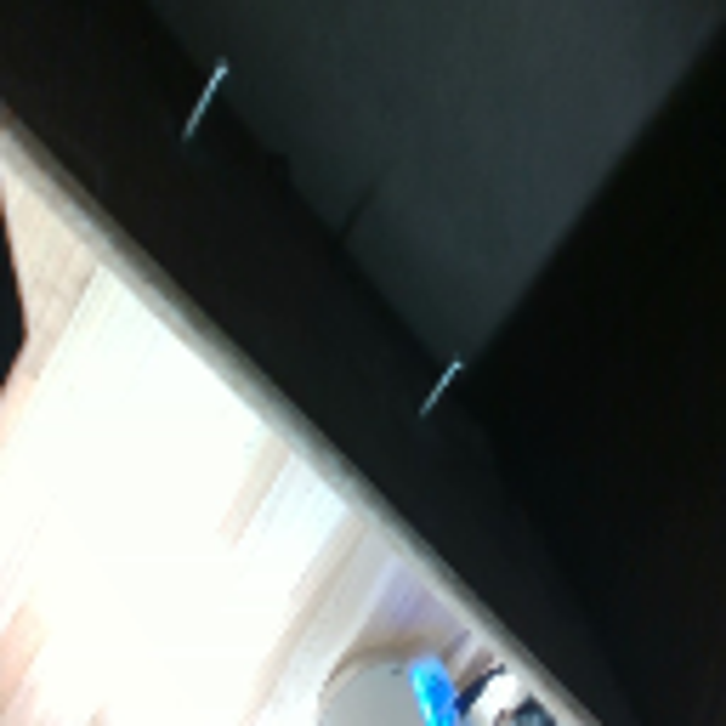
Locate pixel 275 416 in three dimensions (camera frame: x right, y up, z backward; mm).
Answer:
(-24, -11, -186)

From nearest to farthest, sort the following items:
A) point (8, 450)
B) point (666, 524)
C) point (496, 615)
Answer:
point (496, 615) < point (666, 524) < point (8, 450)

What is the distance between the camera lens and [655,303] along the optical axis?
379 mm

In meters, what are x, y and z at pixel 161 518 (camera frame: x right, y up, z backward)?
(-0.190, -0.111, -0.660)

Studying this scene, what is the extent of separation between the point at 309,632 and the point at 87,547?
0.224 meters

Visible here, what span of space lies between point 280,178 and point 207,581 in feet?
1.383

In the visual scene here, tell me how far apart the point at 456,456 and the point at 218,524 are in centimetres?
41.7

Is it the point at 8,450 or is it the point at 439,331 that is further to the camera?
the point at 8,450

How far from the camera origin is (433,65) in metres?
0.353

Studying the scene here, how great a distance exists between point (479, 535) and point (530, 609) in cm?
2.6

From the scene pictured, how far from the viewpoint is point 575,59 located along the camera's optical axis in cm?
36.0

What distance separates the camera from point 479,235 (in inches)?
15.14

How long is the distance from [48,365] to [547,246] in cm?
43.0

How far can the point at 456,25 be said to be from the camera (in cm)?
34.8

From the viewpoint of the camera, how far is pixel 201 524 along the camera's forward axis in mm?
668

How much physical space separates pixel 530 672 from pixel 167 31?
262 millimetres

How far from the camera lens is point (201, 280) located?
18.8 centimetres

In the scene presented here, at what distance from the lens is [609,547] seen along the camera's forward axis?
0.332 m

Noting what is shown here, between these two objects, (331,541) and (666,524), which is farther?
(331,541)

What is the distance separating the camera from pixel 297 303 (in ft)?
0.818

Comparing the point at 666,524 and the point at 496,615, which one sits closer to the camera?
the point at 496,615

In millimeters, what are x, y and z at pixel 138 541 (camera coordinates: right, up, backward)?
(-211, -127, -661)

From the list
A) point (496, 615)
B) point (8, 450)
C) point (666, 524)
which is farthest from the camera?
point (8, 450)
